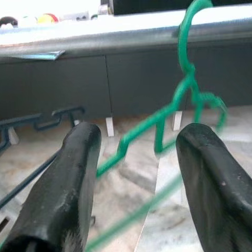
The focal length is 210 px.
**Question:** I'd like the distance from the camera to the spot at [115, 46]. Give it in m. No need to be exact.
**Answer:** 0.14 metres.

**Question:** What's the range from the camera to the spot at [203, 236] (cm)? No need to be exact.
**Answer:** 8 centimetres.

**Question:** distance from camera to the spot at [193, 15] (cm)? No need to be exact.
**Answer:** 13 centimetres.

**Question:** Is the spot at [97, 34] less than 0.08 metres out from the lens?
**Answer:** No.

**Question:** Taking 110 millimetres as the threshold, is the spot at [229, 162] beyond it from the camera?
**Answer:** No.

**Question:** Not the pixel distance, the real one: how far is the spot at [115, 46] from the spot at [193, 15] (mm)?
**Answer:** 52 millimetres.

